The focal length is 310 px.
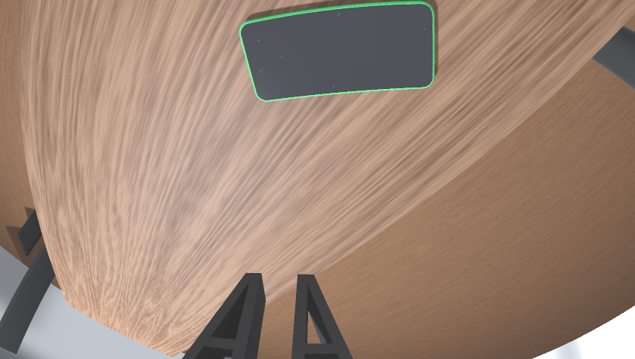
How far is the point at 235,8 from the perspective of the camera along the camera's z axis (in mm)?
214

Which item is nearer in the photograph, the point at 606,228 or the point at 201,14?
the point at 201,14

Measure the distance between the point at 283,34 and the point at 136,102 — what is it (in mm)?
179

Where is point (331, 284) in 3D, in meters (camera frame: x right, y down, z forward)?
(0.079, 0.611, 1.700)

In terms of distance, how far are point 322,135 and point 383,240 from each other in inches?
46.73

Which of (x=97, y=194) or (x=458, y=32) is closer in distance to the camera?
(x=458, y=32)

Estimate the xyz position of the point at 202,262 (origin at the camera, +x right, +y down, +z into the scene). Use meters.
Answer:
(-0.190, 0.138, 0.469)

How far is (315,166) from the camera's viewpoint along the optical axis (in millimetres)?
314

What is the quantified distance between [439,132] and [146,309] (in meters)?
0.825

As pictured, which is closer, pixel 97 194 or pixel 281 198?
pixel 281 198

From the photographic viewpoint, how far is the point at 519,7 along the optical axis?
0.182m

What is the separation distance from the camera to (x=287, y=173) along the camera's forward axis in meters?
0.323

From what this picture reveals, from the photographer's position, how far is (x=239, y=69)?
250mm

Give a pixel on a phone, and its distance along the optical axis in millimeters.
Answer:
(340, 50), 224 millimeters

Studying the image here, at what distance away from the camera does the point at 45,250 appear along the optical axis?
1720mm

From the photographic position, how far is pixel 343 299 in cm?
181.7

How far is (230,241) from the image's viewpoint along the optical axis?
0.418 metres

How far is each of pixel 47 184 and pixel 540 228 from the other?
6.046 feet
